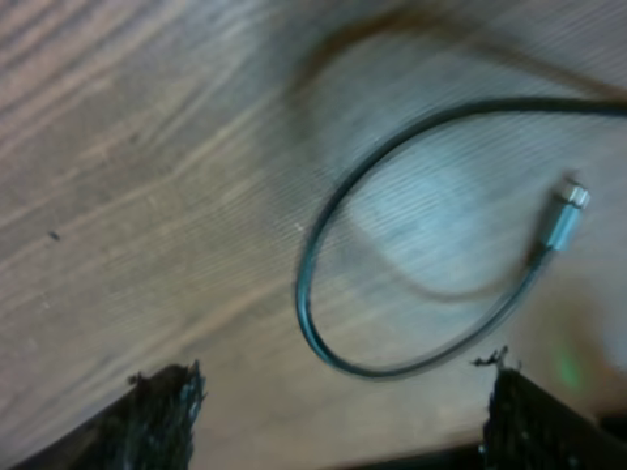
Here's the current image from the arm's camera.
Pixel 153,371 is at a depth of 10.9 inches.
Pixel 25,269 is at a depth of 8.9 inches.
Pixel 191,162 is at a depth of 6.7 inches.
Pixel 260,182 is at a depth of 6.8 inches.
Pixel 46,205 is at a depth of 7.7 inches.
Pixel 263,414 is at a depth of 11.9 inches.
